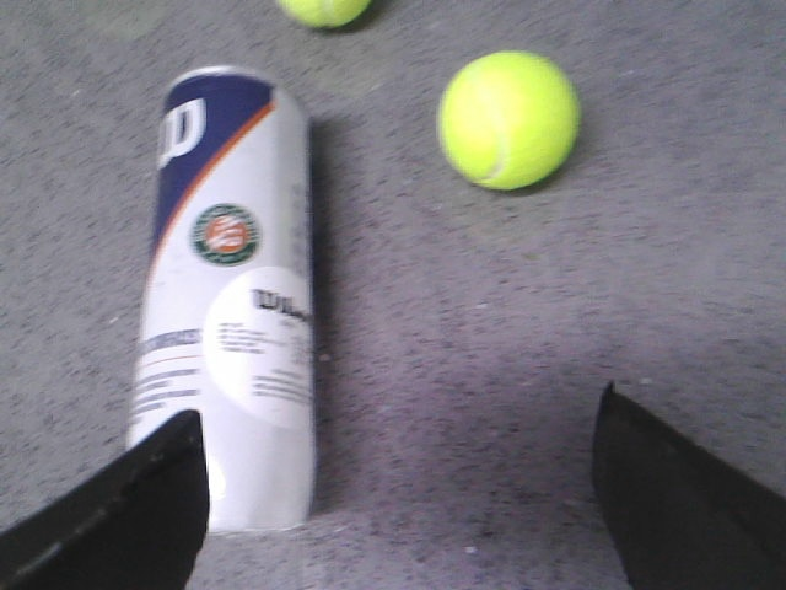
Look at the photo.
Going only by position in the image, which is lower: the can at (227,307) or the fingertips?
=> the fingertips
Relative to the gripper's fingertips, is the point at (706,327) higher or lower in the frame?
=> higher
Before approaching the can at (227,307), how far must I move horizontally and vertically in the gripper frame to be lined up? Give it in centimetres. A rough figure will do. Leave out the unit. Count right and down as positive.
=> (-7, 2)
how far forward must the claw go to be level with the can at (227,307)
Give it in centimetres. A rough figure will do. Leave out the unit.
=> 12
